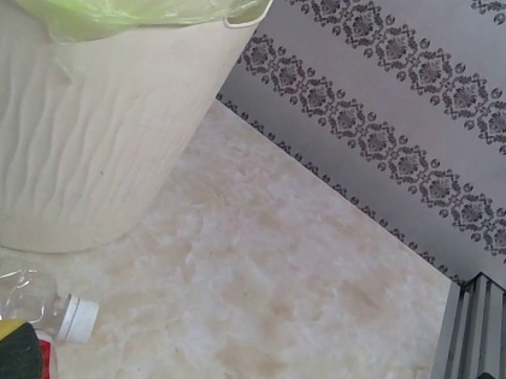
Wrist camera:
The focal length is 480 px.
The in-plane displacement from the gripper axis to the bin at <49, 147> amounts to 151 millimetres to the left and 51 millimetres down.
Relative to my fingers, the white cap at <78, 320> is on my left.
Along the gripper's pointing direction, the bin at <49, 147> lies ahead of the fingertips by 224 millimetres.
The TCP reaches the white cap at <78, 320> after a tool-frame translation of 135 millimetres to the left, 162 millimetres down and 179 millimetres forward.
